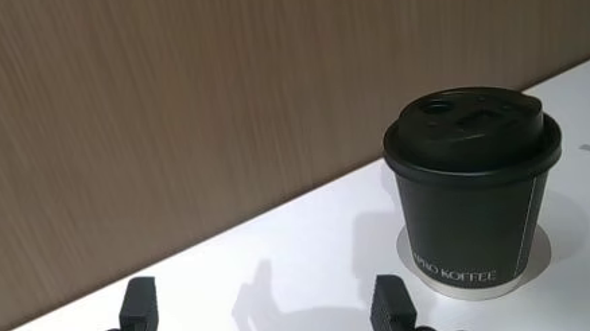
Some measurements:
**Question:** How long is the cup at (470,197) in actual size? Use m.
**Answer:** It's 0.113 meters long.

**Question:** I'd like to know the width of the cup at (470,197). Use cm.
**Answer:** I'd put it at 7.1 centimeters.

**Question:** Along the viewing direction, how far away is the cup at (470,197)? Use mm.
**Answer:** Its depth is about 261 millimeters.

